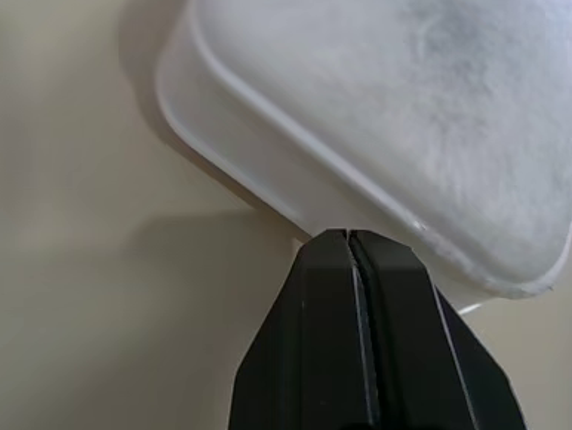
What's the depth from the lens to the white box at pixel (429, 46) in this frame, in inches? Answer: 4.1 in
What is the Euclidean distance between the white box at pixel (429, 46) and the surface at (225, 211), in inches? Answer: 1.9 in
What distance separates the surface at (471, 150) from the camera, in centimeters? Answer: 10.1 cm
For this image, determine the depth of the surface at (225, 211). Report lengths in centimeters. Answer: 11.6 cm
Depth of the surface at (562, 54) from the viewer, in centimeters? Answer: 12.2 cm
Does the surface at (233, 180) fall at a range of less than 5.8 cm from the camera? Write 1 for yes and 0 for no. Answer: 0
